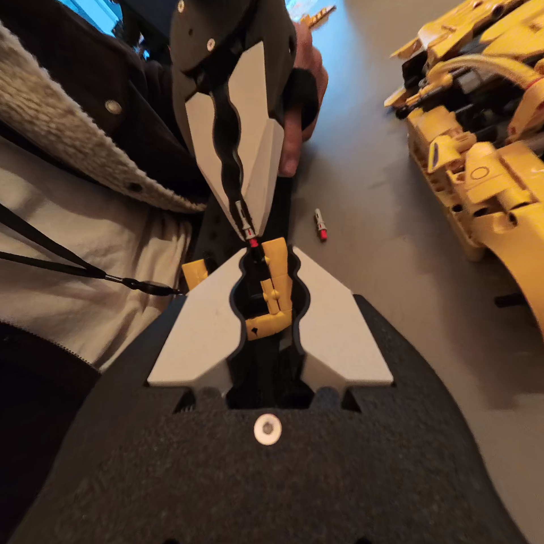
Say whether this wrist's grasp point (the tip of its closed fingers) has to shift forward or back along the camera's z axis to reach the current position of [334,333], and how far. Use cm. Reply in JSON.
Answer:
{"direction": "back", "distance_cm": 7.5}

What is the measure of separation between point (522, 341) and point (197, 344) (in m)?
0.14

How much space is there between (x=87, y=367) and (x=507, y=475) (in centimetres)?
27.6

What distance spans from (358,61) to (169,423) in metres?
0.37

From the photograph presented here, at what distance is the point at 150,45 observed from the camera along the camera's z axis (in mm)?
1908

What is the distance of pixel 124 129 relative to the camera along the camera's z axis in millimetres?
264

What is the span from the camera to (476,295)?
0.12 m

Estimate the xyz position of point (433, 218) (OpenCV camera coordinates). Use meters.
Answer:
(0.106, -0.035, 0.149)

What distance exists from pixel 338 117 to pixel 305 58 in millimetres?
96

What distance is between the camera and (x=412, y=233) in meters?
0.15

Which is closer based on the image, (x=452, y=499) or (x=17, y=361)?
(x=452, y=499)

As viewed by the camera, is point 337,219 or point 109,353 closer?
point 337,219

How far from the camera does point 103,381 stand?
63 mm

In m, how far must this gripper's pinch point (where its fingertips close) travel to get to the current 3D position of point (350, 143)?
0.15

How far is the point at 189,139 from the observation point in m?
0.16

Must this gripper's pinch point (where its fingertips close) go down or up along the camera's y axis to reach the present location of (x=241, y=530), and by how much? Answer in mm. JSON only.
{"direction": "down", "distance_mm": 57}

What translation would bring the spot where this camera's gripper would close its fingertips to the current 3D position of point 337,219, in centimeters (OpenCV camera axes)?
(5.6, -2.9, 3.8)

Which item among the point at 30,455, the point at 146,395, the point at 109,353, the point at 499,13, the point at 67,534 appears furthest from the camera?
the point at 109,353

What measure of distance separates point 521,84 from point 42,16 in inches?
14.98

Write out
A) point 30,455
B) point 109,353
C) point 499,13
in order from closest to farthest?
point 499,13 → point 30,455 → point 109,353

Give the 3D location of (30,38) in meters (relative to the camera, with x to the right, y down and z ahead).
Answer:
(-0.226, -0.218, 0.213)

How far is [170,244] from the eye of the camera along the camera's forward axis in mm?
321

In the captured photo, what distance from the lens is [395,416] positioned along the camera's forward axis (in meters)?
0.06

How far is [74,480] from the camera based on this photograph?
0.150 ft

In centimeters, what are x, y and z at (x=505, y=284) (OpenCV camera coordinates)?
(12.0, 0.6, 11.7)

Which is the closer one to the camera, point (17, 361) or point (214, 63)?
point (214, 63)

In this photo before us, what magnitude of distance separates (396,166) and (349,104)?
0.371ft
